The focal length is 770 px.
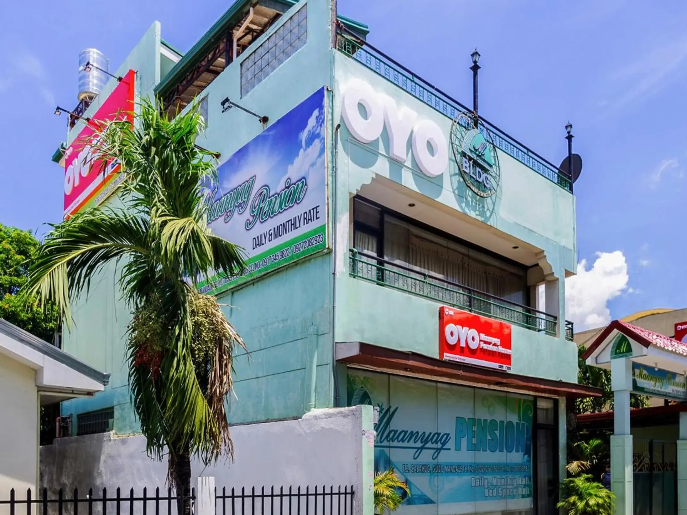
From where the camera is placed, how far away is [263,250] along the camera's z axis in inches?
573

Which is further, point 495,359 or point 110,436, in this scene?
point 110,436

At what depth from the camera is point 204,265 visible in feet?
30.1

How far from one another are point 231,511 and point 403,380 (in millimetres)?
3870

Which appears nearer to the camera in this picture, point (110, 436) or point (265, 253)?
point (265, 253)

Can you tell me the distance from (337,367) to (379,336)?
3.59 feet

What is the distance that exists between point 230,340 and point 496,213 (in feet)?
29.8

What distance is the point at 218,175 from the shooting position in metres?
16.2

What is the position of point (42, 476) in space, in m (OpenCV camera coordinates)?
(-9.08, 6.63, 23.10)

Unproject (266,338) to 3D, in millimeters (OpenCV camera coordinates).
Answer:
(-1427, 1503, 14244)

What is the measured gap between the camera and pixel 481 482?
15.5m

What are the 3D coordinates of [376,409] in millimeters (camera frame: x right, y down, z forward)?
(572, 2636, 13309)

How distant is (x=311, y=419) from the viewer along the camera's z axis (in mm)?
11919

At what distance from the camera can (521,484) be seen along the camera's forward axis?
1667 cm

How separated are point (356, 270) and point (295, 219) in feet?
4.67

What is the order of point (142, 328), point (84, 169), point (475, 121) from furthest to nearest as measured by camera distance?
point (84, 169)
point (475, 121)
point (142, 328)

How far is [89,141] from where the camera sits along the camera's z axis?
9.16 metres

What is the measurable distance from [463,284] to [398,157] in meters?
4.42

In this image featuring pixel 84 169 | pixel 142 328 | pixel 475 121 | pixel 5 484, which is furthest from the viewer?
pixel 84 169

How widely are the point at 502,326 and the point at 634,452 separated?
270 inches

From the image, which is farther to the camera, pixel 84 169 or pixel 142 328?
pixel 84 169

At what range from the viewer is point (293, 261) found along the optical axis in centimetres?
1365

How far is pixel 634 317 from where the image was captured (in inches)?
1484
